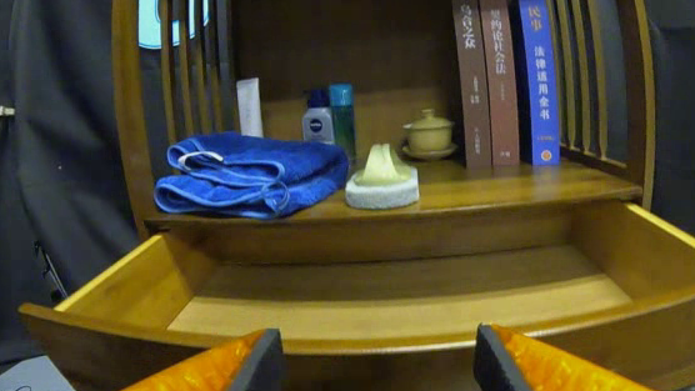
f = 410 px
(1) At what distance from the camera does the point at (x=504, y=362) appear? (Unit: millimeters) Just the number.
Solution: 108
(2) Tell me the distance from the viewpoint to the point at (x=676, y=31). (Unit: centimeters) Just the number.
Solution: 63.3
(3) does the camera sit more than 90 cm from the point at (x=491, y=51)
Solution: no
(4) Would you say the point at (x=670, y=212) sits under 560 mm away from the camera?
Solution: no
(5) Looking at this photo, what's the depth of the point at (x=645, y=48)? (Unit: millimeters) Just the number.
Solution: 290
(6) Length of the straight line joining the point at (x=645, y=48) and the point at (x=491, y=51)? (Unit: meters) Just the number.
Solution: 0.223
